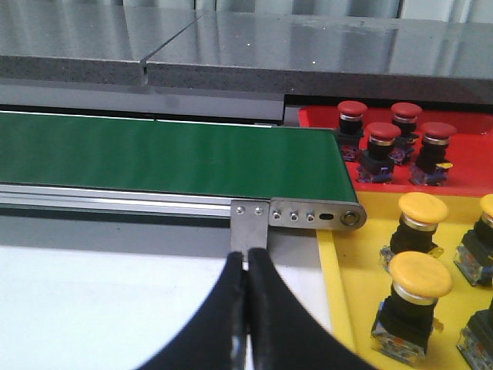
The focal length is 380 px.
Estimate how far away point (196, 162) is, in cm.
36.9
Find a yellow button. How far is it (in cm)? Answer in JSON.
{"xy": [417, 271], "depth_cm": 24.4}
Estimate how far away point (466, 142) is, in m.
0.582
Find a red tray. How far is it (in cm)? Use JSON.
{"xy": [470, 152], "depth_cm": 55.4}
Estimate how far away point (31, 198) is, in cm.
33.2
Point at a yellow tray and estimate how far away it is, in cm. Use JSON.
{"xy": [358, 281], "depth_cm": 33.2}
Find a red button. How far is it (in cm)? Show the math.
Location: (351, 108)
Endpoints: (337, 108), (367, 108)
Size in pixels = 367 - 337 = 30 px
Physical size ≈ 3.7 cm
Depth = focal length * physical size / size in pixels = 380 * 3.7 / 30 = 46.9 cm
